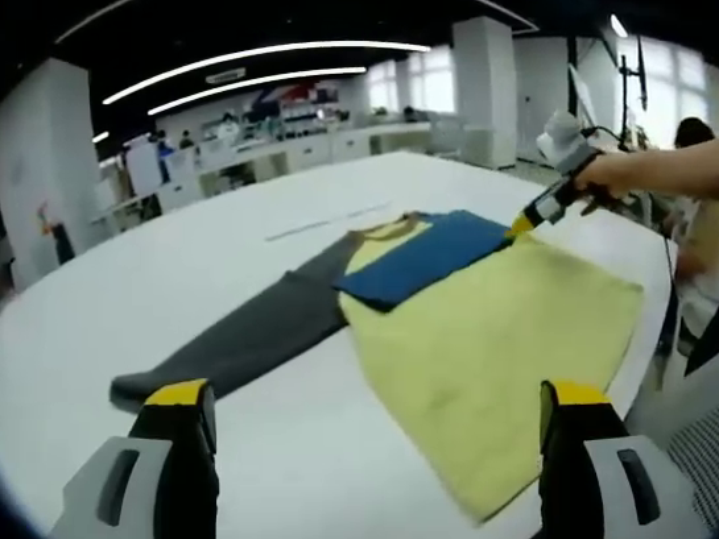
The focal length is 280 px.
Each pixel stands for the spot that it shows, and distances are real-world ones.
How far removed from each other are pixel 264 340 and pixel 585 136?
483mm

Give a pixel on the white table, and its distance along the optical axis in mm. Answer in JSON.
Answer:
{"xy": [273, 469], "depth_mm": 163}

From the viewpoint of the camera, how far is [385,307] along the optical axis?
1.003 ft

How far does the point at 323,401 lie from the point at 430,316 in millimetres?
140

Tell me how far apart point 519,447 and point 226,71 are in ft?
23.935

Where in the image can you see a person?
(714, 220)

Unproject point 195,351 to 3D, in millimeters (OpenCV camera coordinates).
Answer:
(-191, 95, 276)

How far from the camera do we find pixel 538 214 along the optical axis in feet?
1.095

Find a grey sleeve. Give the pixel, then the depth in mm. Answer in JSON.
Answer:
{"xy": [244, 338], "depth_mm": 292}

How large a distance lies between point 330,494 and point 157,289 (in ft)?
1.477

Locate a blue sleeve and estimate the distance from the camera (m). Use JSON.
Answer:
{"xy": [425, 256], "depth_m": 0.383}

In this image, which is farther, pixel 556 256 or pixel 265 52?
pixel 265 52

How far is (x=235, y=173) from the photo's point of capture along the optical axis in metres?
4.564

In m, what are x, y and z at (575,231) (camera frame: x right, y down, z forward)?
(0.411, -0.072, 0.414)

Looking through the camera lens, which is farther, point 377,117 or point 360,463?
point 377,117

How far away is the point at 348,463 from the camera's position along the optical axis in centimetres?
16.7

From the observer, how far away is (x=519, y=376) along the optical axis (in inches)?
8.05

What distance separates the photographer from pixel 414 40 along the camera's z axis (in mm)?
4316

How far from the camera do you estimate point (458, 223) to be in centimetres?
46.6

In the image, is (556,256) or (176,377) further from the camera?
(556,256)

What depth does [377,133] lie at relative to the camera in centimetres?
269.5
